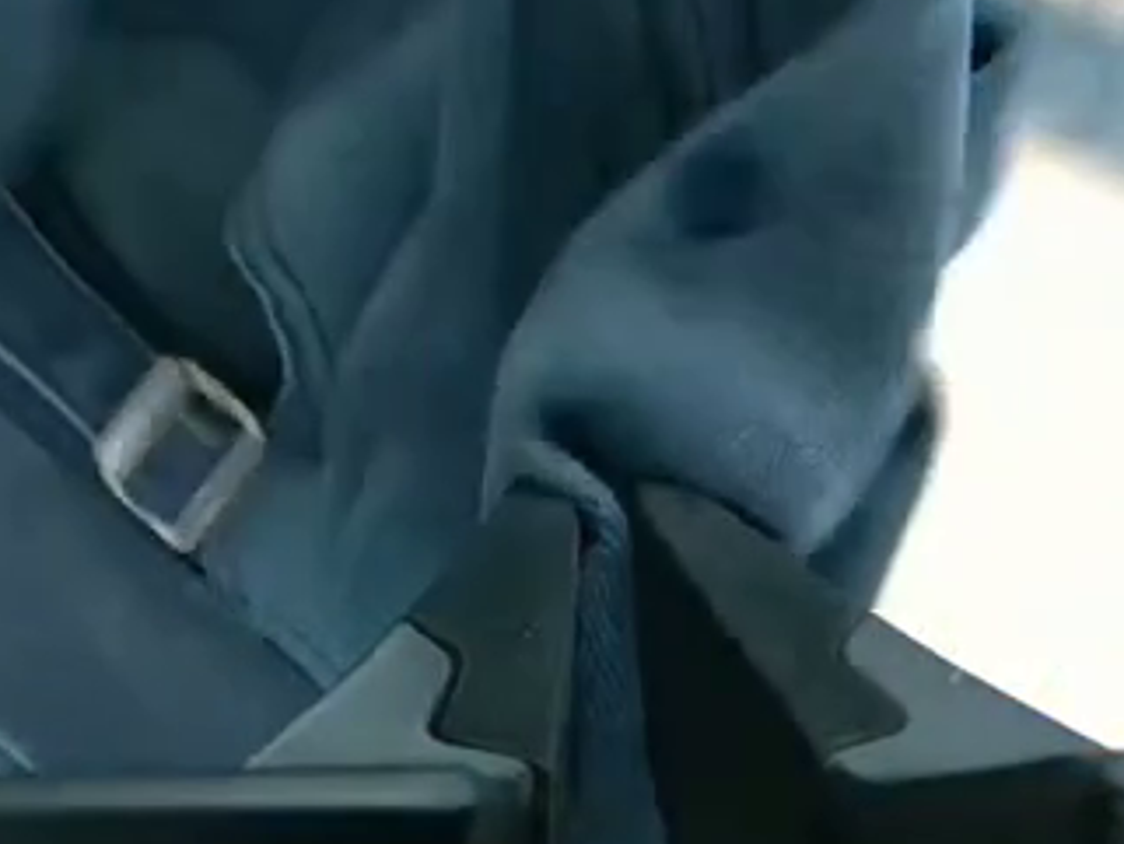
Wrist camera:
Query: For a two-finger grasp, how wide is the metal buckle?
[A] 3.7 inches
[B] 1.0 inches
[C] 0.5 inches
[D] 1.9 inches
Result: B
